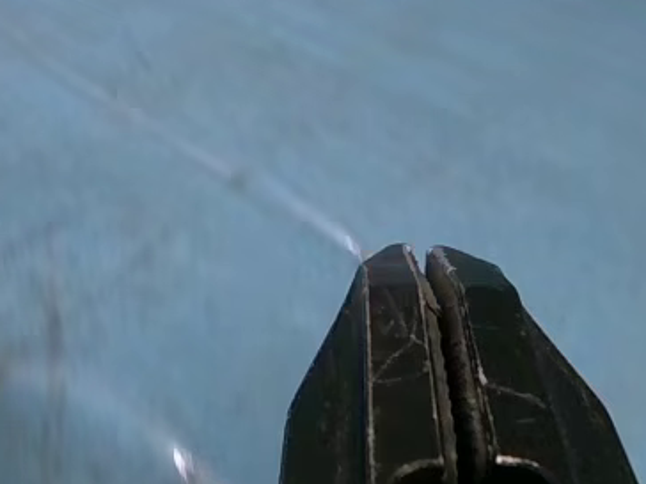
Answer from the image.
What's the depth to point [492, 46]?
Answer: about 0.239 metres
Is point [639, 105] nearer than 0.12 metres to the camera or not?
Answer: nope
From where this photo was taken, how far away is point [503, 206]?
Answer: about 0.177 metres
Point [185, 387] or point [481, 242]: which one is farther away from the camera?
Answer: point [481, 242]
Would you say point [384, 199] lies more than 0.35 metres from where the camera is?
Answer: nope
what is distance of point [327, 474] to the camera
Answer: about 0.063 metres
